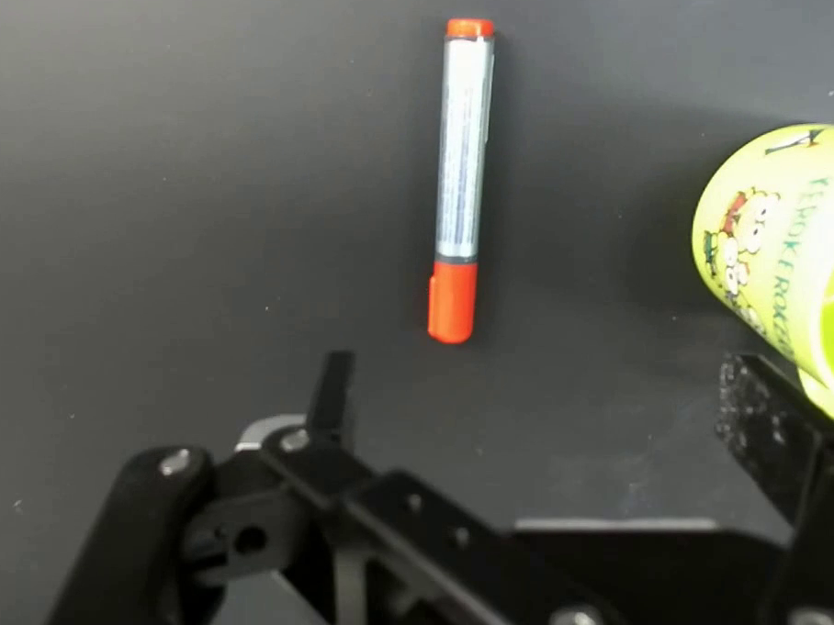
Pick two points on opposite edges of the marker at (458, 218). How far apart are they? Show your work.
Real size: about 12.8 cm
Opposite edges: (450, 343), (471, 18)
Apparent size = sqrt((471 - 450)^2 + (343 - 18)^2) = 326 px
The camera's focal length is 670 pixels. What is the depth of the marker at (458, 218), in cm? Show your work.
Depth = focal length * real size / apparent size = 670 * 12.8 / 326 = 26.3 cm
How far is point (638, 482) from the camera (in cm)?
32.9
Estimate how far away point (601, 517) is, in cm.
33.6
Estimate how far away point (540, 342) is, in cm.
30.5
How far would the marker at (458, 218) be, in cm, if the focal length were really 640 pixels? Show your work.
Depth = focal length * real size / apparent size = 640 * 12.8 / 326 = 25.1 cm
